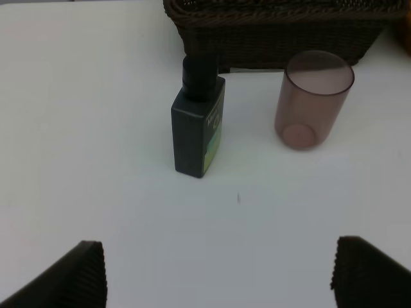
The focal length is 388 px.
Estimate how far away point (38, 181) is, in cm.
41.6
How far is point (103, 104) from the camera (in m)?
0.489
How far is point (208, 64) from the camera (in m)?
0.333
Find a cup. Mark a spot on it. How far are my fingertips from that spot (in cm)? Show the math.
Where the fingertips would meet: at (219, 250), depth ≈ 12.4 cm
Cup: at (313, 102), depth ≈ 38.0 cm
Forward = object depth - fingertip depth = 38.0 - 12.4 = 25.6 cm
Right of the fingertips ≈ 9.8 cm
Down from the fingertips ≈ -8.2 cm
Distance = √(forward² + right² + down²) = √(25.6² + 9.8² + (-8.2)²) = 28.6 cm
